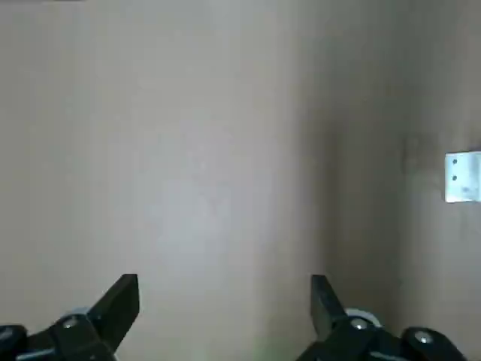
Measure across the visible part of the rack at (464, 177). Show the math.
Actual size ~ 10.2 cm
Edges: (462, 152), (462, 201)
Apparent size = 201 - 152 = 49 px
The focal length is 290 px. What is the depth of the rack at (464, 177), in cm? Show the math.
Depth = focal length * actual size / apparent size = 290 * 10.2 / 49 = 60.4 cm
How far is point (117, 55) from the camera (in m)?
0.577
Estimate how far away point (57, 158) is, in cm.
61.8
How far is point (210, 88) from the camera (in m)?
0.580
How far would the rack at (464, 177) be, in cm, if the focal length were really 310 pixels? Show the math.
Depth = focal length * actual size / apparent size = 310 * 10.2 / 49 = 64.5 cm
